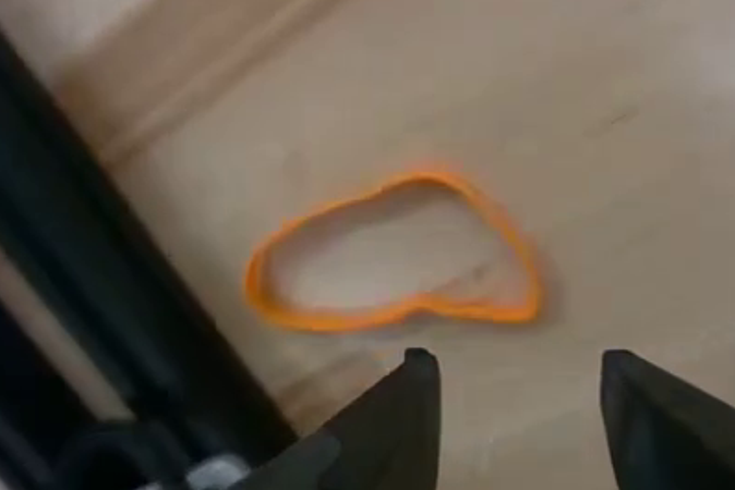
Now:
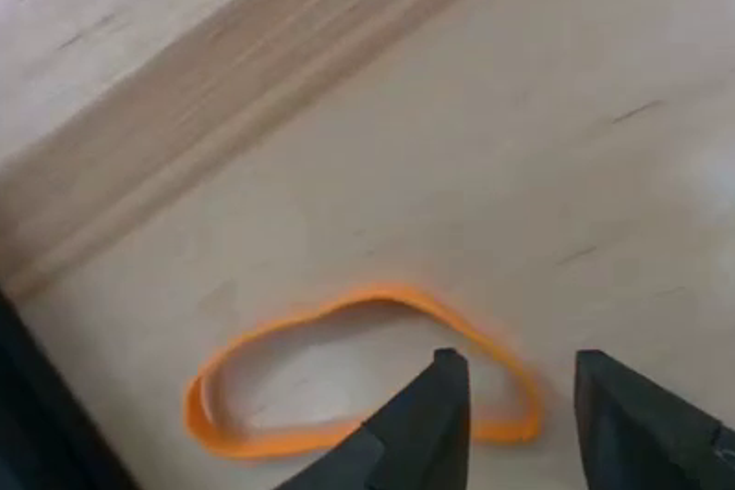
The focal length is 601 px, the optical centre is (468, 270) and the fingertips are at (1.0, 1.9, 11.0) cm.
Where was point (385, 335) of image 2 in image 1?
[424, 214]
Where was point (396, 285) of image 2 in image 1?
[434, 167]
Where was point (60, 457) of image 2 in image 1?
[169, 314]
